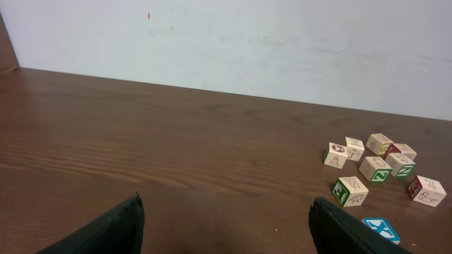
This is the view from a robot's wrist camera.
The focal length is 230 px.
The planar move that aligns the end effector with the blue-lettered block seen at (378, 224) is 0.177 meters to the right and 0.146 meters down.
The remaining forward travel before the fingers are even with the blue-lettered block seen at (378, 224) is 0.117 meters.
